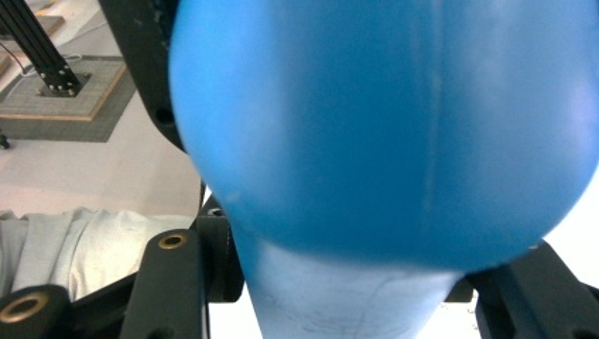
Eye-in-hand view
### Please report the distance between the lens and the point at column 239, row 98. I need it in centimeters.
The distance between the lens and the point at column 239, row 98 is 4.2 centimeters.

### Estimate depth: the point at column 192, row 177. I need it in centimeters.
Along the camera's viewing axis, the point at column 192, row 177 is 111.8 centimeters out.

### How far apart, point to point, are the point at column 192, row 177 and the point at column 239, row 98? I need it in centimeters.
As the crow flies, the point at column 192, row 177 to the point at column 239, row 98 is 114.1 centimeters.

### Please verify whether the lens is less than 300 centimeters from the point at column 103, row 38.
Yes

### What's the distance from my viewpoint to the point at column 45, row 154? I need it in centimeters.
From the lens, the point at column 45, row 154 is about 116.6 centimeters away.

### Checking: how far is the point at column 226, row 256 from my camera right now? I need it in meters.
The depth of the point at column 226, row 256 is 0.081 meters.

